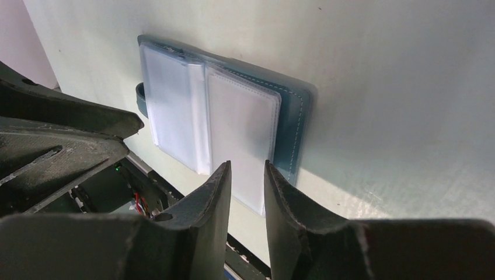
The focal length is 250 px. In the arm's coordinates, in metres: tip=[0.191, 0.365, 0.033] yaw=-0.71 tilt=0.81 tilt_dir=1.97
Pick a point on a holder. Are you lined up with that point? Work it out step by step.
Holder: pixel (233, 122)
Going straight down, the gripper lands at: (262, 158)
Offset right in the picture: about -0.023 m
Offset up in the picture: about 0.018 m
Picture right, in the arm's axes = (cos(yaw), sin(yaw)) = (cos(-0.71), sin(-0.71)) = (0.758, -0.652)
Picture up, in the arm's axes = (-sin(yaw), cos(yaw)) = (0.652, 0.758)
Move = offset right * picture right + offset up * picture up = -0.023 * (0.758, -0.652) + 0.018 * (0.652, 0.758) = (-0.006, 0.029) m
Target = tip + move = (0.191, 0.365) + (-0.006, 0.029) = (0.185, 0.394) m
Distance to move = sqrt((-0.006)^2 + 0.029^2) = 0.030 m
Lined up (within 0.02 m)? 0.030 >= 0.02, so no
